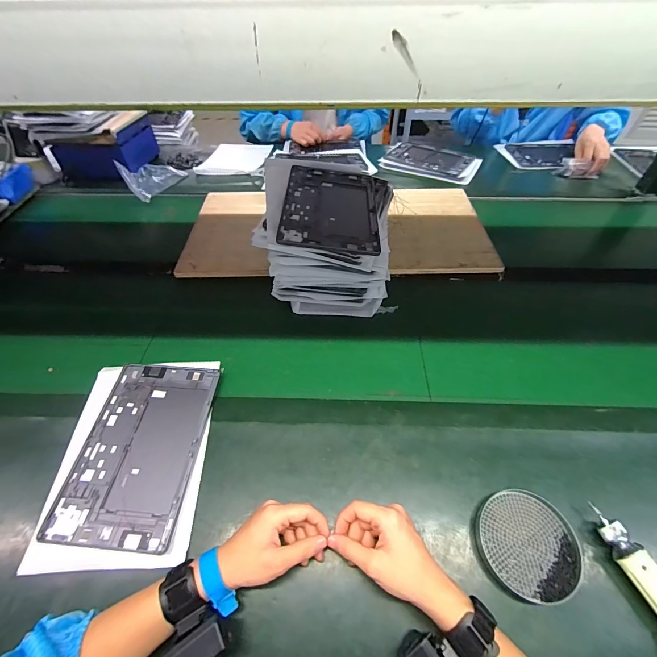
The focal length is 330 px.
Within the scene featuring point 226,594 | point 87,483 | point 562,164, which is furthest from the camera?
point 562,164

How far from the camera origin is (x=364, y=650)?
13.75 inches

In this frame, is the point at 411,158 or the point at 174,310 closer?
the point at 174,310

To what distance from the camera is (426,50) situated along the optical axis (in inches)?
7.28

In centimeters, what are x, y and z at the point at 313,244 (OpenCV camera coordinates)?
(-2.4, -13.3, 51.9)

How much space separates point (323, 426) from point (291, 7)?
17.59 inches

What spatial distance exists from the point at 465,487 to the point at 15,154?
128.9cm

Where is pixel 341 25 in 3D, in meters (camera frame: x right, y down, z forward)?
(0.007, -0.166, 0.178)

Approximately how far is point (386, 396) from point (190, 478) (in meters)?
0.315

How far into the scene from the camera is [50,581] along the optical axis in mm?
380

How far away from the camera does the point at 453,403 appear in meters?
0.515

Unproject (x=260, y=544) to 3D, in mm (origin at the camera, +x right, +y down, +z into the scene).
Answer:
(-74, 233, 352)

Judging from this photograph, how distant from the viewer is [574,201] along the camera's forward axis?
1011mm

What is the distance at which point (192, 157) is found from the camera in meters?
1.111

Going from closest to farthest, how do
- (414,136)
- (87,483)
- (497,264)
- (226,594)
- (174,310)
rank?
(226,594) → (87,483) → (497,264) → (174,310) → (414,136)

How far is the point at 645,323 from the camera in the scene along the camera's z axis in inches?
27.04

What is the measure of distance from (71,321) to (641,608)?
131.6 cm

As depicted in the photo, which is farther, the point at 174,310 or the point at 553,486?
the point at 174,310

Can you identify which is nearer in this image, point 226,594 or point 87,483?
point 226,594

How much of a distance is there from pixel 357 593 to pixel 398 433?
0.650ft

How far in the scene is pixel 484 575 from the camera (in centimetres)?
38.6

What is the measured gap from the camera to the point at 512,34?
0.179 metres

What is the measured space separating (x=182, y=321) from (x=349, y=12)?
75.3 cm
